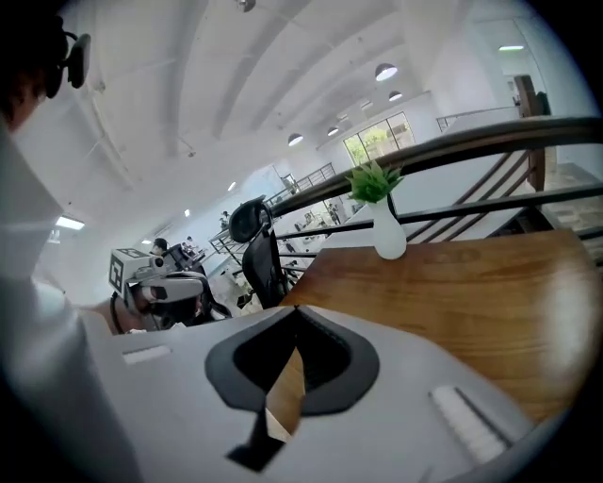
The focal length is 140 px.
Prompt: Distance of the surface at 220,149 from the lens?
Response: Roughly 3868 millimetres.

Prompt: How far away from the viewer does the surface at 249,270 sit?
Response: Roughly 541 millimetres.

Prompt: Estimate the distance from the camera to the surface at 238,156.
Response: Roughly 4380 millimetres.

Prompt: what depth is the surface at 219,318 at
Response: Roughly 1089 millimetres.

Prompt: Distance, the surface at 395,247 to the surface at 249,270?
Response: Roughly 531 millimetres.

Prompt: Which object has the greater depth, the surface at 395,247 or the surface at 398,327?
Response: The surface at 395,247.

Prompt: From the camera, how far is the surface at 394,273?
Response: Roughly 382 millimetres.

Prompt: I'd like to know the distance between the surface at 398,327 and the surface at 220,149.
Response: Roughly 5466 millimetres.

